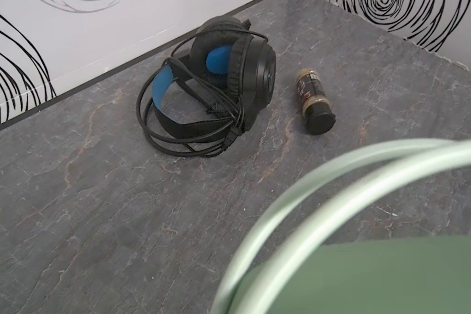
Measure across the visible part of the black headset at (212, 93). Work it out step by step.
Real size ≈ 16.7 cm
Opposite edges: (169, 56), (251, 127)
Size in pixels = sqrt((251 - 169)^2 + (127 - 56)^2) = 108 px
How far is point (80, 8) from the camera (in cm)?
49.9
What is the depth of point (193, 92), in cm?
51.1
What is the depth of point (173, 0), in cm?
59.1
